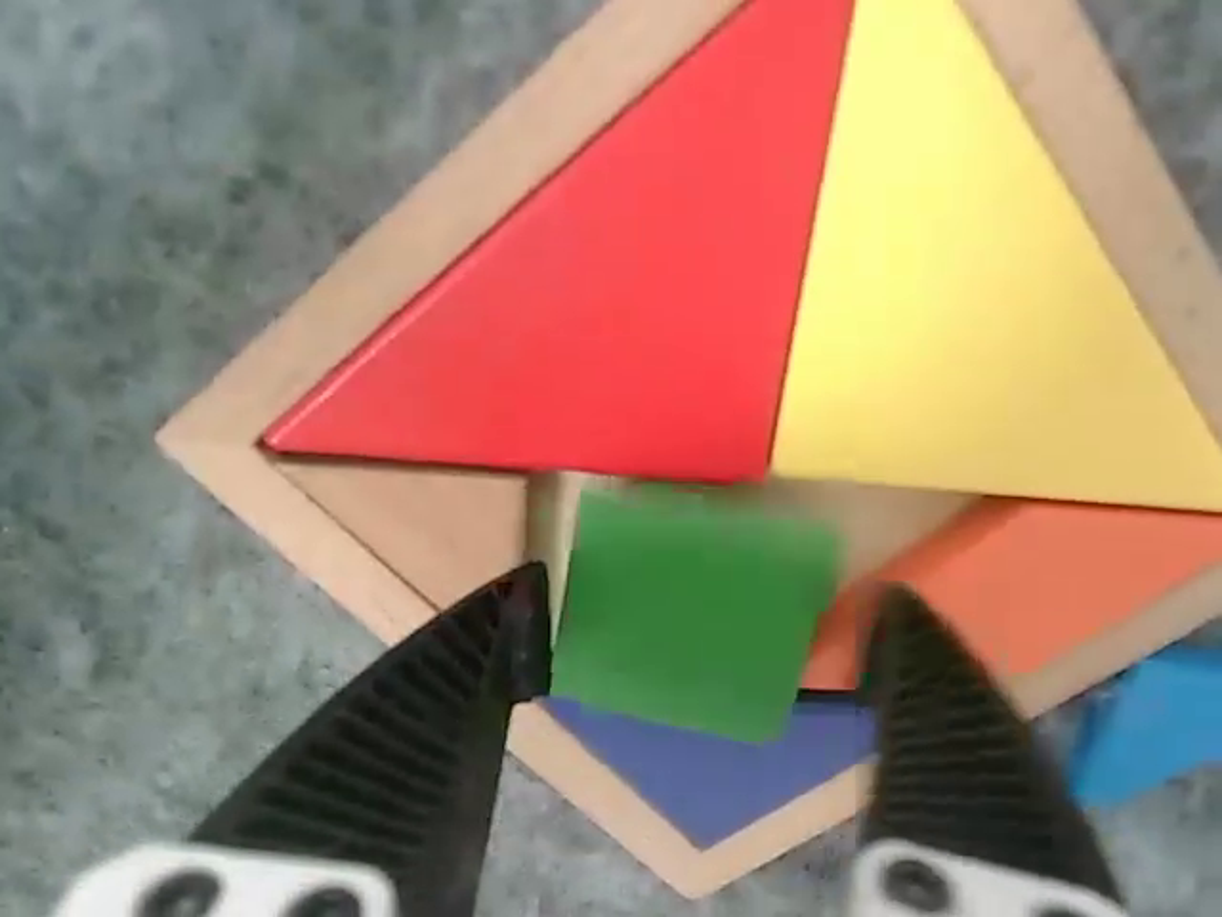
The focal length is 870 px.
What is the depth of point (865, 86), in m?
0.101
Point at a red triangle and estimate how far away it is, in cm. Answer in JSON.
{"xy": [608, 333], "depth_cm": 11.3}
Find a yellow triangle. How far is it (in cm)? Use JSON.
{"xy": [978, 354], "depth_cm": 11.5}
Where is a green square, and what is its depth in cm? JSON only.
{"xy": [697, 593], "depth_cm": 12.3}
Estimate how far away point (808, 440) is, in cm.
12.0
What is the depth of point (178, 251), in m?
0.119
